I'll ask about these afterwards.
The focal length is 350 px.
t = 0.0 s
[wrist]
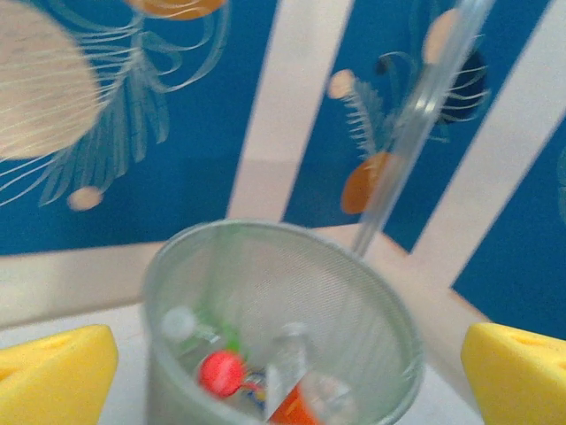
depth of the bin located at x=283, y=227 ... 0.44 m
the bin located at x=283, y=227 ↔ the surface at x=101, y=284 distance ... 0.34 m
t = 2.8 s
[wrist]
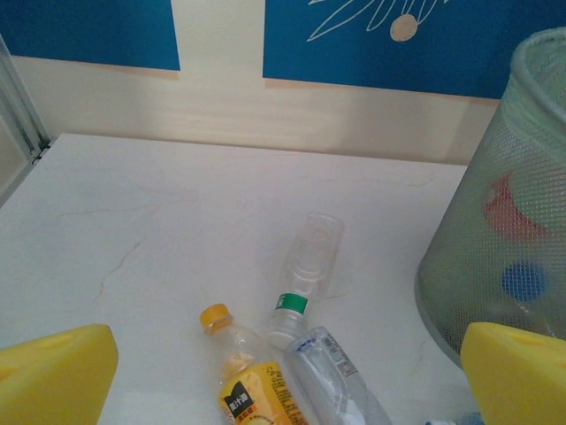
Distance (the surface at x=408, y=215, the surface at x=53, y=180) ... 0.54 m
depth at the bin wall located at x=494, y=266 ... 0.28 m
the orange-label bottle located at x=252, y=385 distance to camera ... 0.29 m
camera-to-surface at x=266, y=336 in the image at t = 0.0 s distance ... 0.47 m
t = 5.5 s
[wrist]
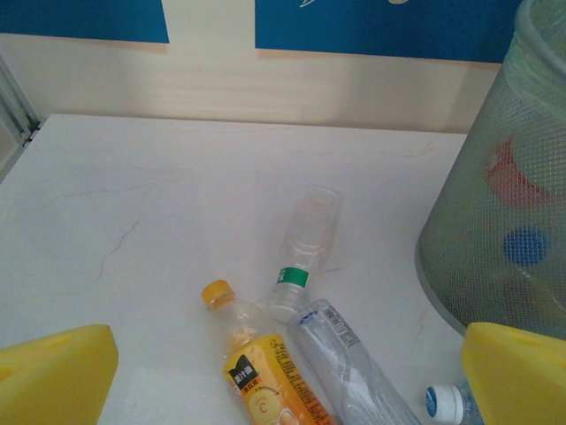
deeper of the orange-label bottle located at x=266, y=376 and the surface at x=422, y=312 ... the surface at x=422, y=312
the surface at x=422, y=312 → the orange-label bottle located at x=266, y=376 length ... 0.20 m
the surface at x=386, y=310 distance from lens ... 0.39 m
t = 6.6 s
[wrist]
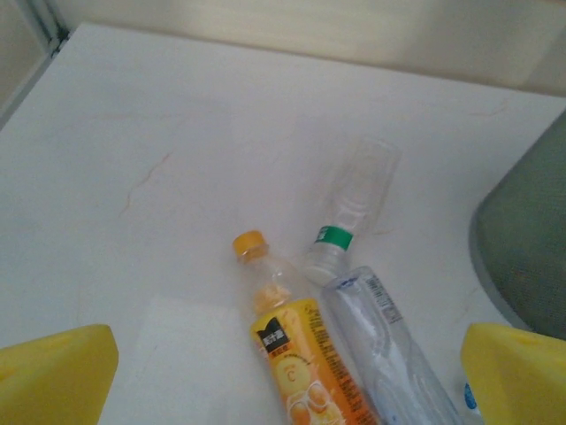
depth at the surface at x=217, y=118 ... 0.45 m
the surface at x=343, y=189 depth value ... 0.35 m
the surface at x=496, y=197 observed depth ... 0.36 m
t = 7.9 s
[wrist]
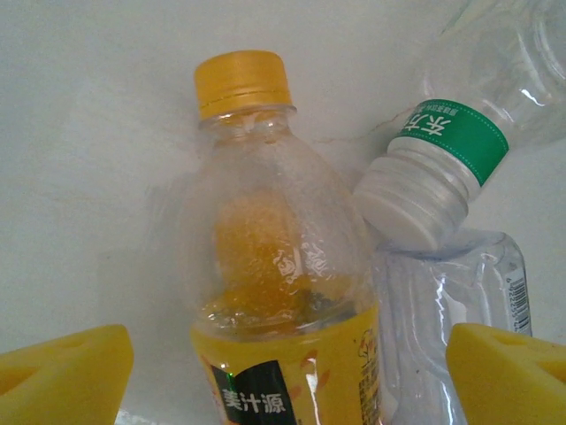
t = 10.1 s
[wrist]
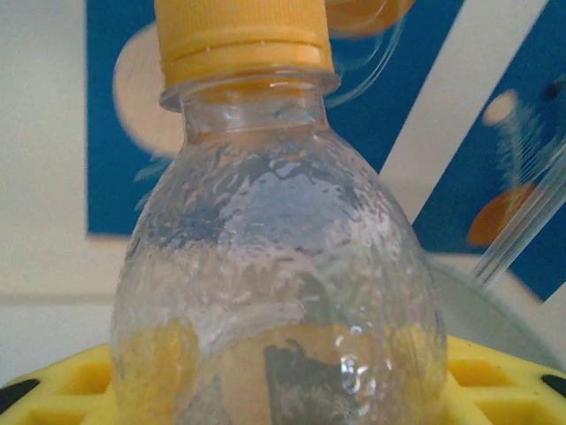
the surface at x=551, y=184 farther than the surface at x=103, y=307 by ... 0.13 m
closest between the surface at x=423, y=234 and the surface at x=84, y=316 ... the surface at x=84, y=316
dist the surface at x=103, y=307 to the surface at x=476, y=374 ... 0.59 m
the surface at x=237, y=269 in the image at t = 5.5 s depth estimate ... 0.42 m
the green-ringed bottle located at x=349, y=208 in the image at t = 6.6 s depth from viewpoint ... 0.34 m
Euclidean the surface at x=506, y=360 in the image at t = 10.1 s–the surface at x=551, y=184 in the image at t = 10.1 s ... 0.78 m
